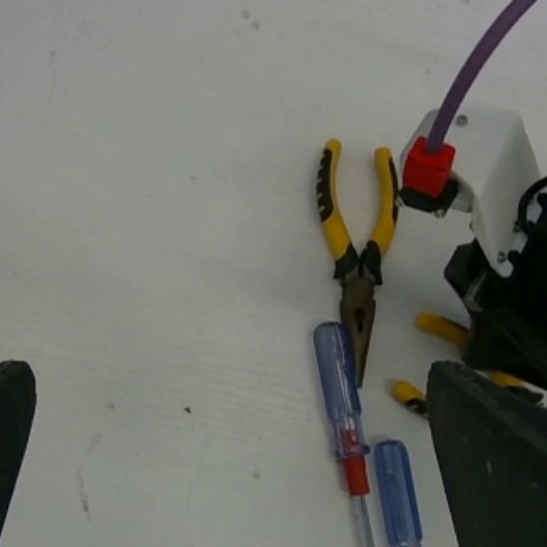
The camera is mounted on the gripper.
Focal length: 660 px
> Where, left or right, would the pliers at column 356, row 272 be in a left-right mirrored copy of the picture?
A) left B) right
A) left
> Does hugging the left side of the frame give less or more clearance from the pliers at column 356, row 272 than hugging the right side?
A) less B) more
B) more
